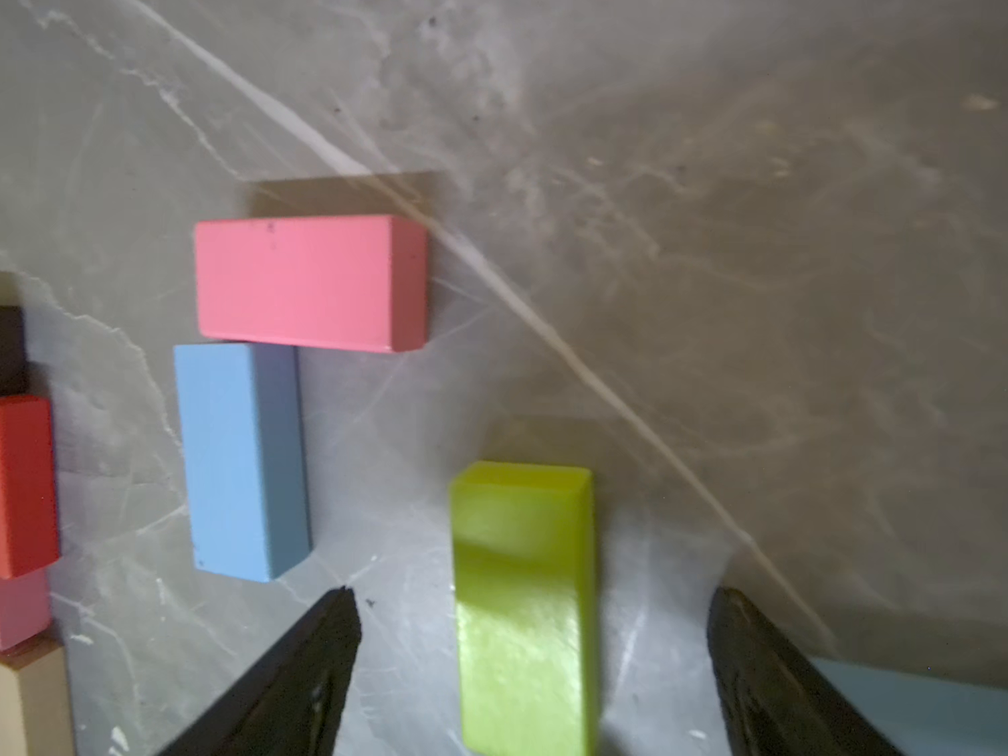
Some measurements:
Quick check: the light blue block @ (239, 383) wider than 0.05 m?
1. Yes 2. No
=> 2
Which of the light blue block @ (239, 383) or the light blue bar @ (940, 718) is the shorter distance from the camera?
1. the light blue block 2. the light blue bar
=> 2
If I'm looking through this camera, how far away is the green block @ (520, 509)?
1. 0.435 m 2. 0.045 m 3. 0.095 m 4. 0.204 m
=> 3
how long the light blue block @ (239, 383) is?
1. 0.061 m 2. 0.126 m
=> 1
